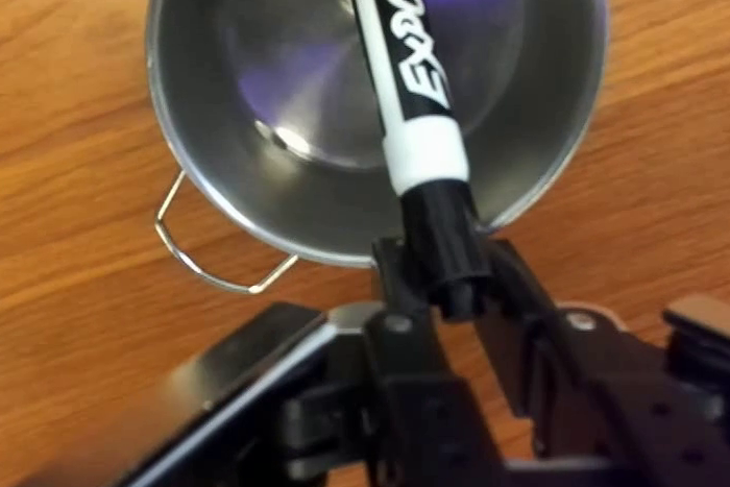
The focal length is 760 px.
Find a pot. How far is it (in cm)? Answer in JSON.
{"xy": [560, 37], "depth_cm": 19.3}
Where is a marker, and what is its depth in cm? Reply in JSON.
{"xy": [405, 37], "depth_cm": 16.9}
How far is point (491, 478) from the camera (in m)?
0.09
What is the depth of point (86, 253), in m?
0.25
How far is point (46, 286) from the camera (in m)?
0.26
